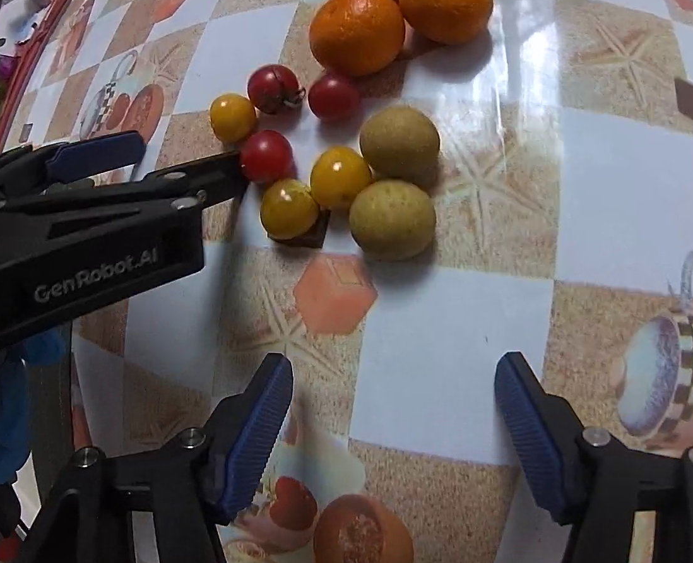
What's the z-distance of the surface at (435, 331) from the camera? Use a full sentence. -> The surface at (435, 331) is at a depth of 12.8cm.
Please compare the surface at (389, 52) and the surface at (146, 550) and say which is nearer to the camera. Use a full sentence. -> Between the surface at (146, 550) and the surface at (389, 52), the nearer to the camera turns out to be the surface at (389, 52).
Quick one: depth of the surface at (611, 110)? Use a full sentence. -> The surface at (611, 110) appears at a camera distance of 11.1cm.
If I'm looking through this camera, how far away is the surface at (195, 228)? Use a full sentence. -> The camera sees the surface at (195, 228) at a depth of 10.2cm.
